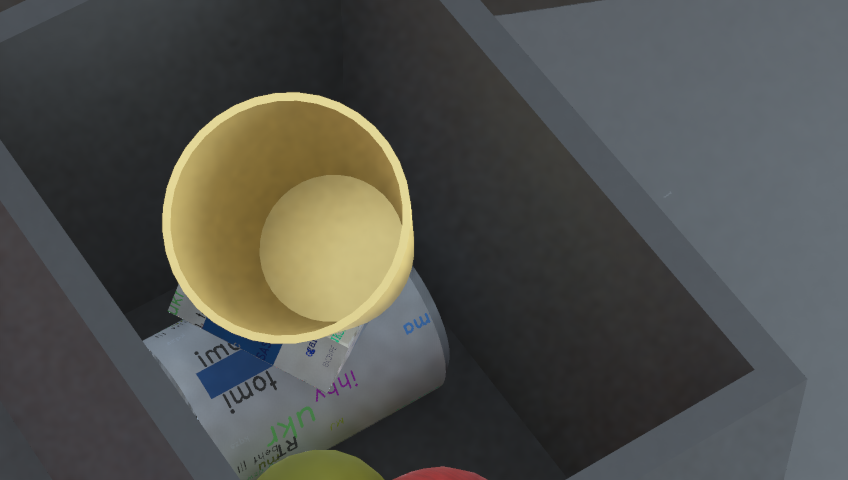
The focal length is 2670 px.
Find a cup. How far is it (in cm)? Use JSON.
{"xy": [289, 219], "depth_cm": 103.9}
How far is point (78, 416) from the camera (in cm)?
103.9
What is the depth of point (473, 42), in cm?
102.0
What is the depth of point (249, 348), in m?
1.052
